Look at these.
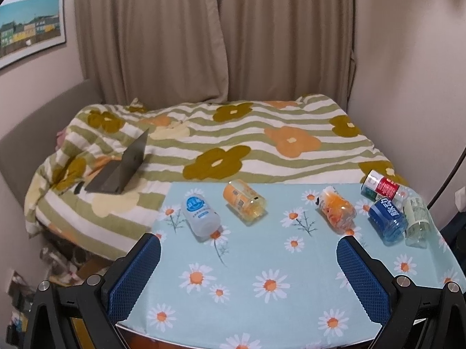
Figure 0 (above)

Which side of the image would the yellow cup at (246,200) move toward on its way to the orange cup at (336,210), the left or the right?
right
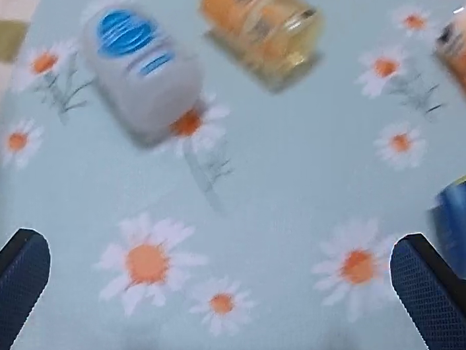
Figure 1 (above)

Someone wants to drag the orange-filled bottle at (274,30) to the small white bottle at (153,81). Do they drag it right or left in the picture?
left
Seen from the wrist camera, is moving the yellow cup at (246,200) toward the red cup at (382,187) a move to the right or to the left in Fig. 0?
right
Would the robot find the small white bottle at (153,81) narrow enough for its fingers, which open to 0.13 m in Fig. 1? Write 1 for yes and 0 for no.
1
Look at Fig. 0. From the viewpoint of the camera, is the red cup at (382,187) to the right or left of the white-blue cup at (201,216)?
right
